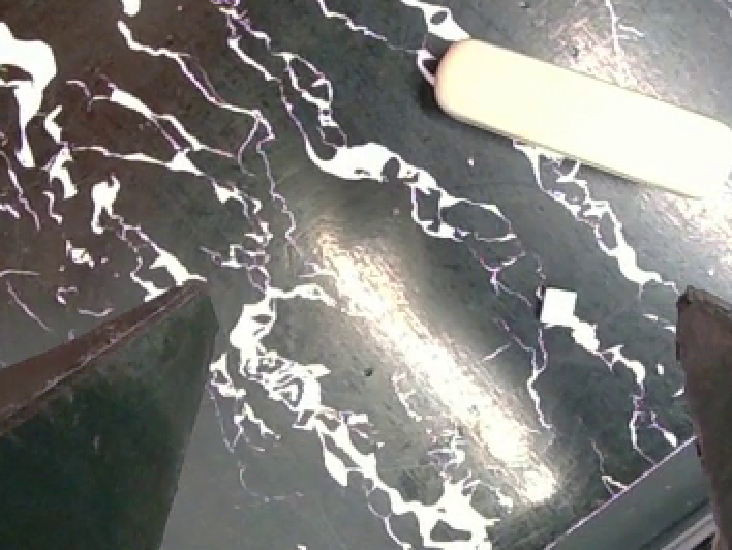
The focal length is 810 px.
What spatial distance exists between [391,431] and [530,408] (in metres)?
0.058

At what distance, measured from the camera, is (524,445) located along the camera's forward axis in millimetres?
335

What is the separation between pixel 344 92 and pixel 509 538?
0.647 ft

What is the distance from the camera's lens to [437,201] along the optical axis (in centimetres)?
31.9

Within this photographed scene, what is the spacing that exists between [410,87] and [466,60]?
0.145 ft

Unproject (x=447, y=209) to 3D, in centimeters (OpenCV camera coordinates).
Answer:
(3.3, -2.6, 31.9)

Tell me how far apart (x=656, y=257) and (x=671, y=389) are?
0.056 m

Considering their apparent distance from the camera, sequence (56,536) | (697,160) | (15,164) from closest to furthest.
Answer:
(56,536)
(697,160)
(15,164)

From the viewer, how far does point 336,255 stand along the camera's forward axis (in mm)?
327

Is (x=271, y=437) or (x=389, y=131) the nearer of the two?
(x=389, y=131)

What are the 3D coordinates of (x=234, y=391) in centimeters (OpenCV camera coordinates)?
(-5.3, 4.7, 34.2)

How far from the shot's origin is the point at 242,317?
1.102ft

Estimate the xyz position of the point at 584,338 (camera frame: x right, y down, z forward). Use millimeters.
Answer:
(89, 26, 324)

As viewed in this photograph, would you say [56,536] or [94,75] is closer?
[56,536]

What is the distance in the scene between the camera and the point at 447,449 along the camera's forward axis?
33.9cm

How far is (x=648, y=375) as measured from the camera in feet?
1.065

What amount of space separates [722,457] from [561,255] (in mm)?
200

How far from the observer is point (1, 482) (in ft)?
0.289

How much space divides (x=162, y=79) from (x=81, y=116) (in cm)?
3.6

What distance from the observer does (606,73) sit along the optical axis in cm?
30.2

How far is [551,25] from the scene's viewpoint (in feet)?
0.987

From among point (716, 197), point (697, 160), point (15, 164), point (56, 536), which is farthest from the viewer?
point (15, 164)

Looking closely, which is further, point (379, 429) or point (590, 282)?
point (379, 429)
